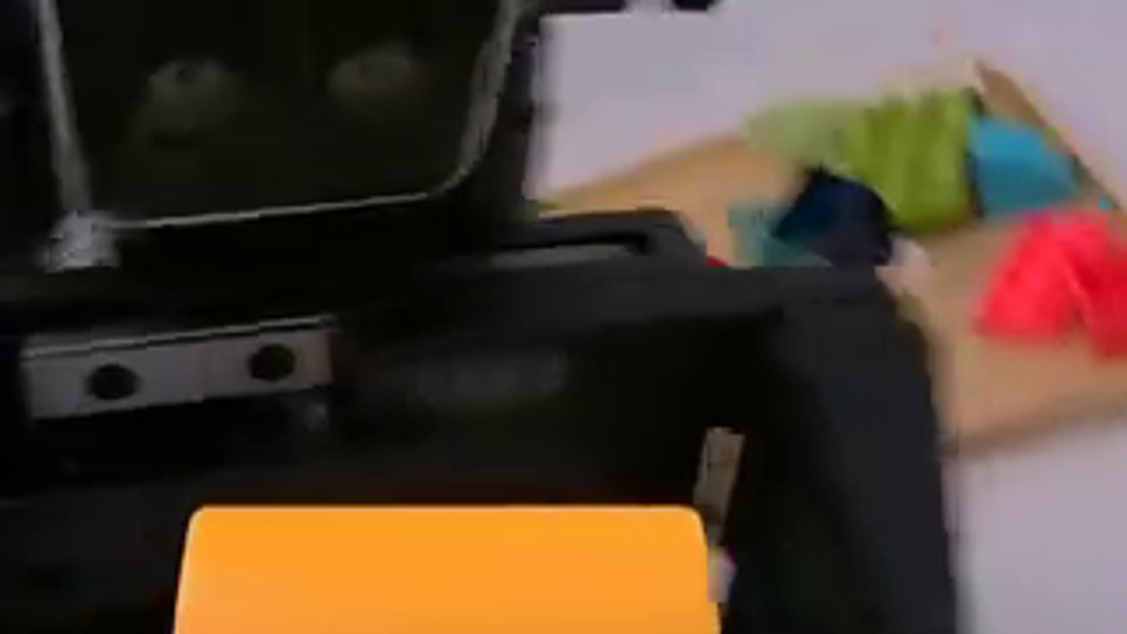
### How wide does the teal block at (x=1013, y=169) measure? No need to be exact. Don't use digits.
four centimetres

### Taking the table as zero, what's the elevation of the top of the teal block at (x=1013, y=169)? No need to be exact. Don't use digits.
three centimetres

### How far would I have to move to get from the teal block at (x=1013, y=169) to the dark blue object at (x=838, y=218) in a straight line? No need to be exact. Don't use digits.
seven centimetres

